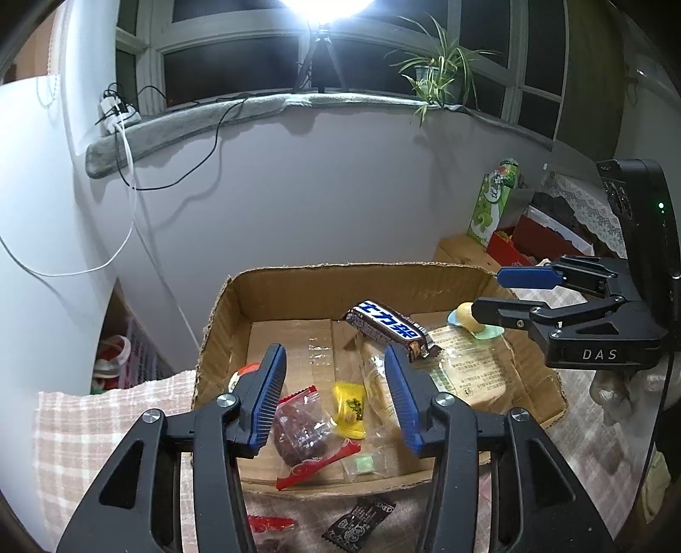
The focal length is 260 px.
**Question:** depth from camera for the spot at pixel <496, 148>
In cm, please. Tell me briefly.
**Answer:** Approximately 66.7 centimeters.

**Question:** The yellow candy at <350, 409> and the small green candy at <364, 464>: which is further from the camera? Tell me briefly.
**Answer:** My answer is the yellow candy.

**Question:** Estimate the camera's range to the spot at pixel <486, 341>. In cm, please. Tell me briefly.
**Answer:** The depth is 19.3 centimeters.

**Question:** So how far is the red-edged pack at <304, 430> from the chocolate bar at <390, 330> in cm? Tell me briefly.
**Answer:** My estimate is 9.0 centimeters.

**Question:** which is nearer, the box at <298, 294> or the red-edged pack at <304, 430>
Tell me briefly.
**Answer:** The red-edged pack sits closer.

